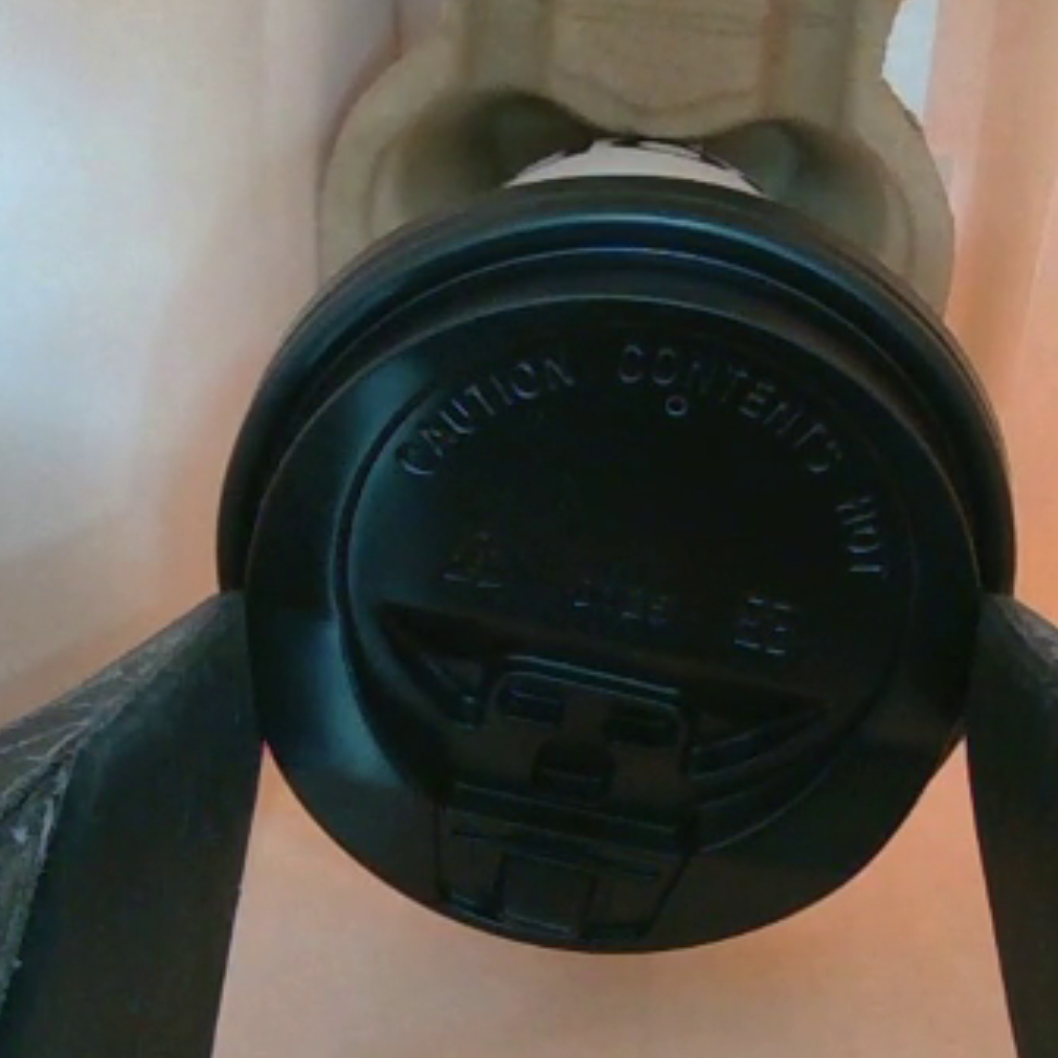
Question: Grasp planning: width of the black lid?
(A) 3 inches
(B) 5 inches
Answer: A

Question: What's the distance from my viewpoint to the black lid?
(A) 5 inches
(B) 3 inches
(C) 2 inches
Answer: A

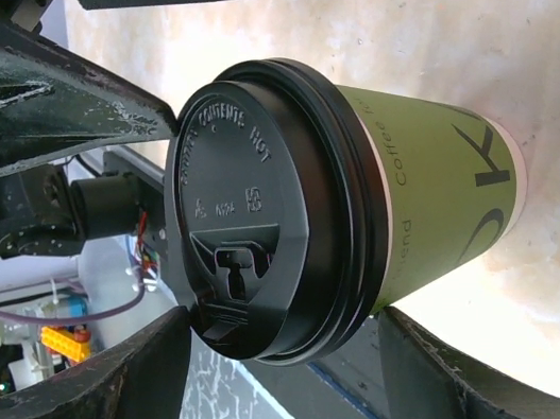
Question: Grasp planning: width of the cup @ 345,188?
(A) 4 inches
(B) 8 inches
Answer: A

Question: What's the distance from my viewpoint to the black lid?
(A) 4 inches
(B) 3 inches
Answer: A

